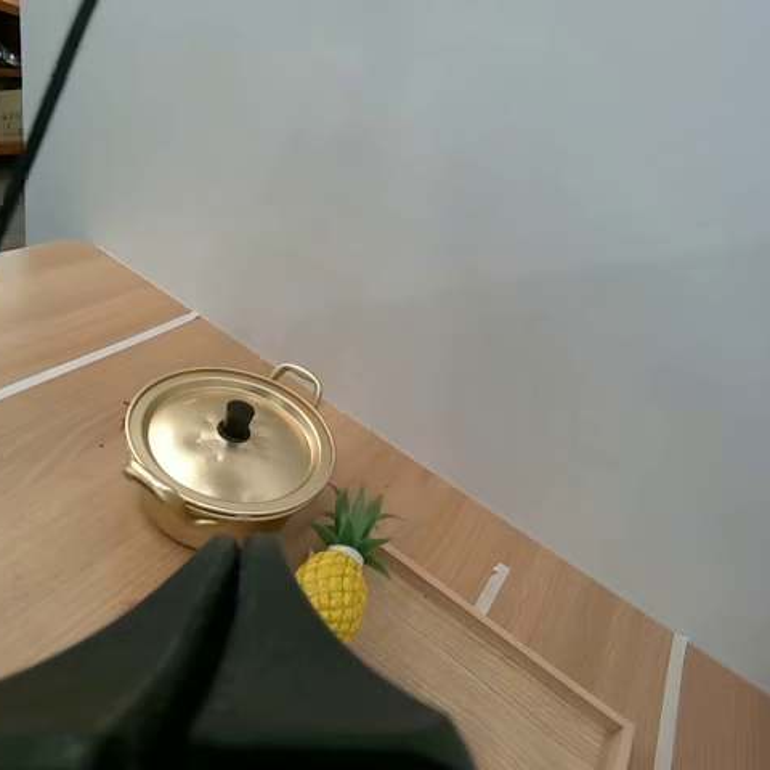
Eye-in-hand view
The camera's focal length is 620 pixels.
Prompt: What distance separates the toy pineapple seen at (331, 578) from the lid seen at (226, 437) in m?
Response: 0.139 m.

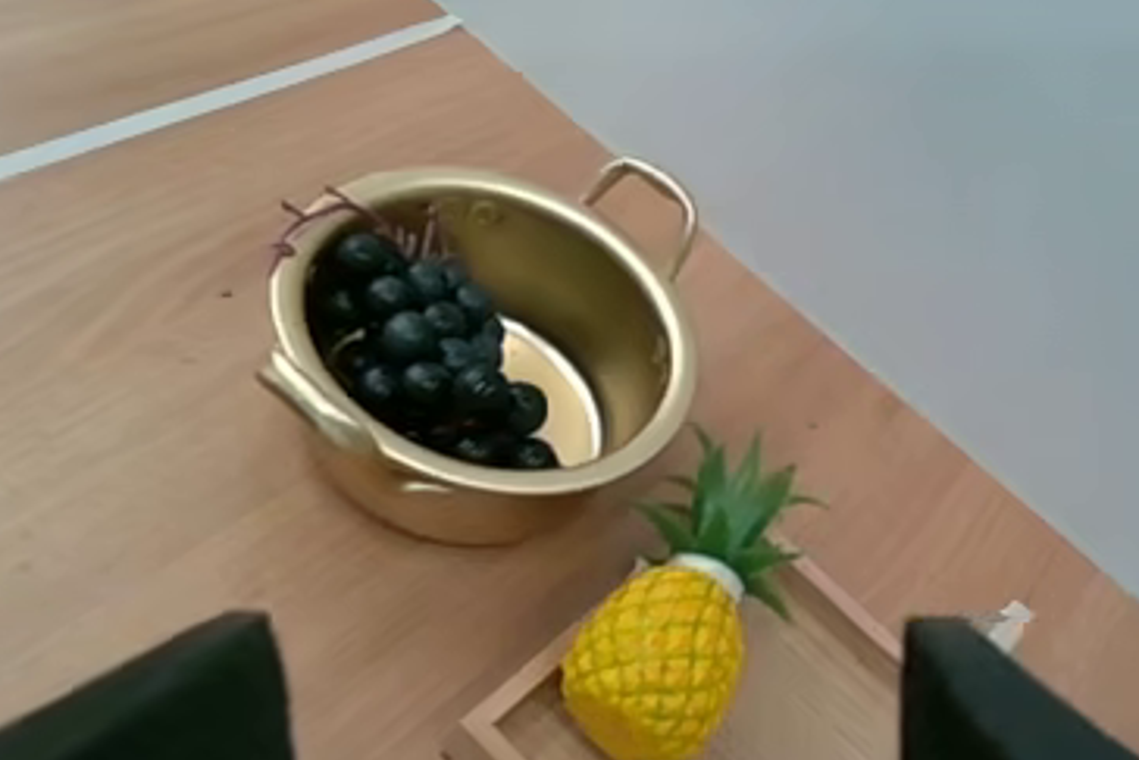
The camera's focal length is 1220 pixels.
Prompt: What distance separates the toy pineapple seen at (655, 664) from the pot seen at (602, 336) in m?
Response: 0.183 m.

